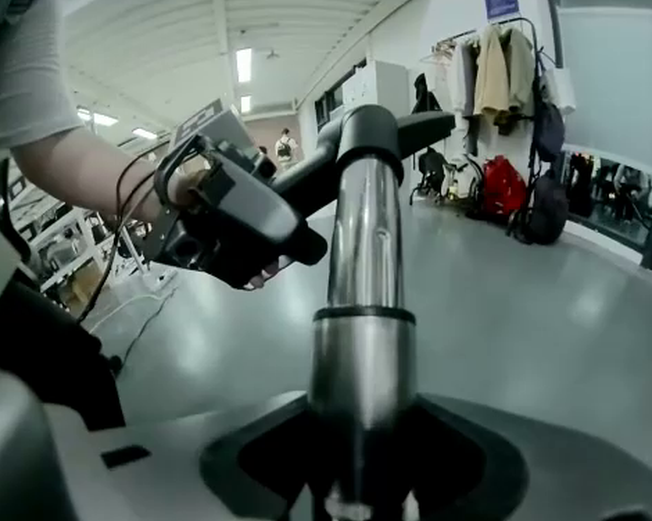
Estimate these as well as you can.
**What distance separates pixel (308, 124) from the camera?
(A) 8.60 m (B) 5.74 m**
(B)

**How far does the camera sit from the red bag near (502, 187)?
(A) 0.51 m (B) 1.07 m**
(B)

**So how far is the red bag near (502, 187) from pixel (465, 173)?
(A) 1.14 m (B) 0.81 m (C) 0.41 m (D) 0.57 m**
(C)

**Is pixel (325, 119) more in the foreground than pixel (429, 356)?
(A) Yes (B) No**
(B)

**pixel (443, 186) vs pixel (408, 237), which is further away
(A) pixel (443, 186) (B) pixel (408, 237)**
(A)

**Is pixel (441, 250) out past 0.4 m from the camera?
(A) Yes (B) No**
(A)

